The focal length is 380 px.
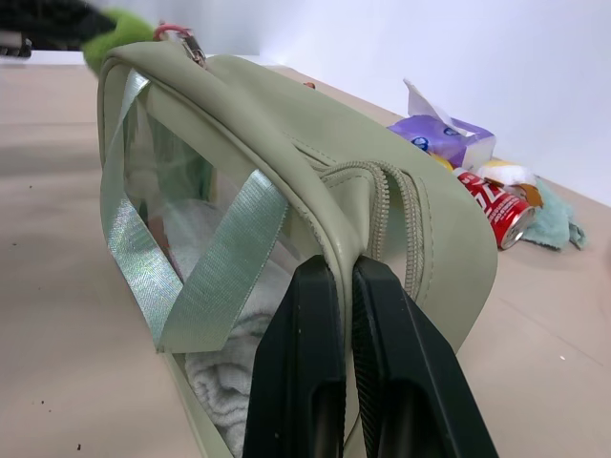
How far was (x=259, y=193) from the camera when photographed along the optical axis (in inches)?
4.26

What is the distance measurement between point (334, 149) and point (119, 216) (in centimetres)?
12.2

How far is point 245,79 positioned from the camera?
0.176 metres

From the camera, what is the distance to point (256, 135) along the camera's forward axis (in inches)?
4.44

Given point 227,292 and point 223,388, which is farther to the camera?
point 223,388

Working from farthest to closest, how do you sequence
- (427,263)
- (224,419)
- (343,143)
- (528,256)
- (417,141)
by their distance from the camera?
1. (417,141)
2. (528,256)
3. (224,419)
4. (343,143)
5. (427,263)

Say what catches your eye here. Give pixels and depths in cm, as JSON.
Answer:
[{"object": "webbing strap", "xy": [205, 266], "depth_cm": 12.7}]

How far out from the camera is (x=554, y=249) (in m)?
0.435

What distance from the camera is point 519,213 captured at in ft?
1.269

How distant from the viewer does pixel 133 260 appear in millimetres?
188

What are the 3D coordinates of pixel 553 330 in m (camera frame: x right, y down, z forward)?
(0.211, 0.087, 0.316)

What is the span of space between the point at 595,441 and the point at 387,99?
70.6cm

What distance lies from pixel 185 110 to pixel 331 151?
5.6cm

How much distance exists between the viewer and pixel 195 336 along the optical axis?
0.458ft

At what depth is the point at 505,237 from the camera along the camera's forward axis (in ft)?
1.293

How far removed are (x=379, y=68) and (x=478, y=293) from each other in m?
0.773

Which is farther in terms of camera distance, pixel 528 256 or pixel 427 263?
pixel 528 256

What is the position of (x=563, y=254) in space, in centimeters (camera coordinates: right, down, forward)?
(29.9, 3.1, 43.0)
